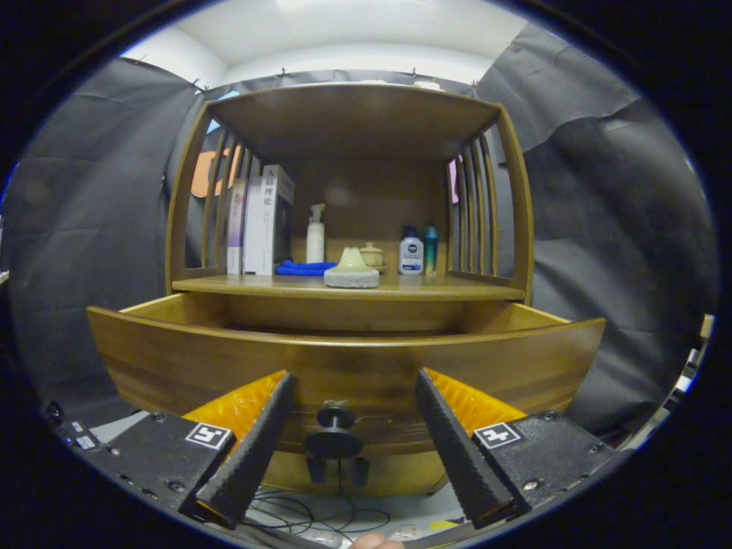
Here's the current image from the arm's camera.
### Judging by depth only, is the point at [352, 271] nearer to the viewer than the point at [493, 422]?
No

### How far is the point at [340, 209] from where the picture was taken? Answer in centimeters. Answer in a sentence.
In camera coordinates, the point at [340, 209] has a depth of 61.9cm.

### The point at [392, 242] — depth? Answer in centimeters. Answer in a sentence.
The point at [392, 242] lies at roughly 62.6cm from the camera.

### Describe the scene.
A small wooden cabinet with slatted sides stands in front of dark draped sheets, with its drawer pulled open. Its shelf holds books, bottles, a blue cloth and a few small items. Two black and orange gripper fingers reach in from the bottom, on either side of the drawer's round knob.

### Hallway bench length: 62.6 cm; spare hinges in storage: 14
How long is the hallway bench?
The hallway bench is 62.6 cm long.

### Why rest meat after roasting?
Resting lets the juices settle back through the meat, so less runs out when it is carved.

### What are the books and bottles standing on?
They are standing on the shelf of a wooden cabinet.

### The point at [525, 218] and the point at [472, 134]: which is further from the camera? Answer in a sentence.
Comparing the point at [472, 134] and the point at [525, 218], the more distant object is the point at [472, 134].

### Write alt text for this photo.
Fisheye view of a gripper in front of a wooden cabinet with an open drawer and a shelf of books and bottles.

